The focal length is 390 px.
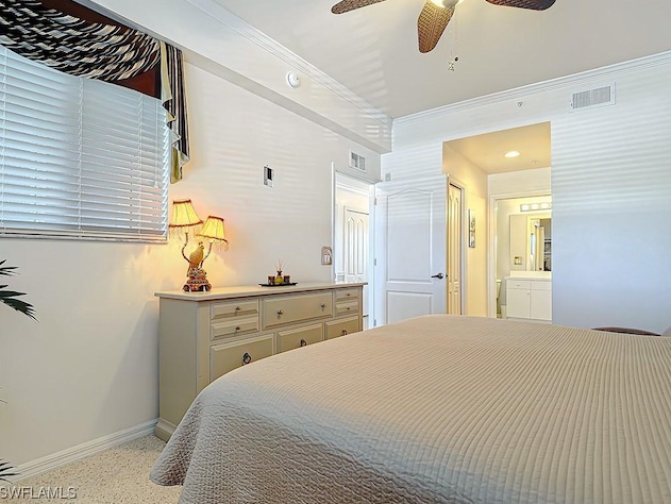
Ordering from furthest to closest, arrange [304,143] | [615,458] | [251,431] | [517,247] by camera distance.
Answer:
[517,247]
[304,143]
[251,431]
[615,458]

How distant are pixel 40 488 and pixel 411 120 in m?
4.60

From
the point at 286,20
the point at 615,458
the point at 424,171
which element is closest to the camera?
the point at 615,458

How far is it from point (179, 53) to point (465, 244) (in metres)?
3.92

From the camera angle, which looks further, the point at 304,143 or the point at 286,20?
the point at 304,143

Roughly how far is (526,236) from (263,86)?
17.0ft

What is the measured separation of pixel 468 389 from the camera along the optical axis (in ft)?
3.35

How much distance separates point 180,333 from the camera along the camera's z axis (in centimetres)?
227

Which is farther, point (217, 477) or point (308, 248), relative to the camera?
point (308, 248)

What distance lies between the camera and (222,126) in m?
2.95

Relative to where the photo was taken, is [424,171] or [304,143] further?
[424,171]

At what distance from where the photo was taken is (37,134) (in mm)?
1989

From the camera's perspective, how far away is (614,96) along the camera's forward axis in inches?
140

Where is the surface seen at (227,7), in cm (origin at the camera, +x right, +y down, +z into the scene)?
(-76, -171, 270)

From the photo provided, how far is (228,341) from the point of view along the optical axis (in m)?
2.30

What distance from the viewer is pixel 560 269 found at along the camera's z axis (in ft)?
12.4

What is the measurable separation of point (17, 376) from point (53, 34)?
1723 millimetres

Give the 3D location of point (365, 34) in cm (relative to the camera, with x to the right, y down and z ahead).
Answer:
(23, -168, 299)

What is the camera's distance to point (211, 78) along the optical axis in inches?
113

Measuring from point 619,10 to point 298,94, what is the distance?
8.08ft

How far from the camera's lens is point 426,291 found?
4619 millimetres

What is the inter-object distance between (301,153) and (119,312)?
2154mm

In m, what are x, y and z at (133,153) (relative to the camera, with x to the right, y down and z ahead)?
(-1.26, -0.61, 2.40)
